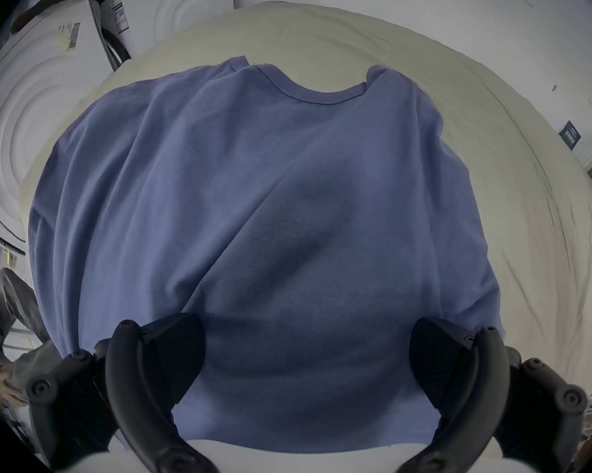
The spot at pixel column 416, row 222 appears at a camera distance of 9.2 cm.
Seen from the camera, the spot at pixel column 267, row 281 lies at a depth of 8.8 cm.
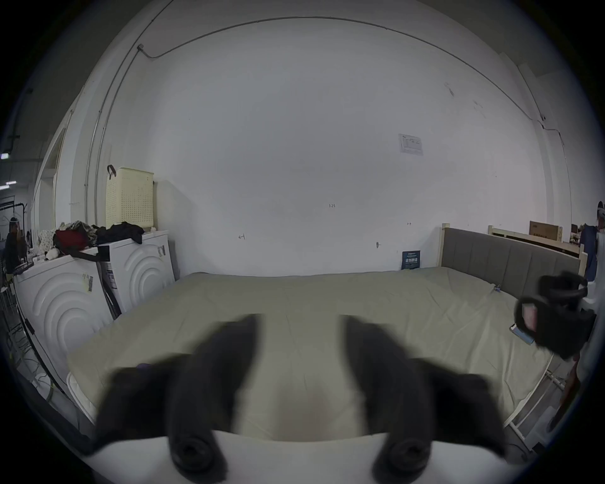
The spot at pixel column 239, row 254 appears at a camera distance of 124.0 cm.
Seen from the camera, the spot at pixel column 377, row 95 lies at a depth of 103.1 cm.
